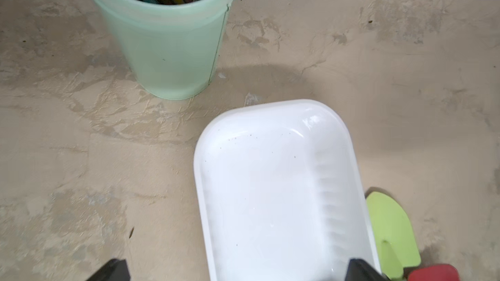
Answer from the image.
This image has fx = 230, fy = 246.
After turning this image 90 degrees to the right, is the pale green shovel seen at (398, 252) in the top or bottom half?
[A] bottom
[B] top
Answer: [A]
From the camera's view, if a tape measure were pulled out from the gripper to reach the pale green shovel, which way would it extend, left or right?
[A] left
[B] right
Answer: [B]
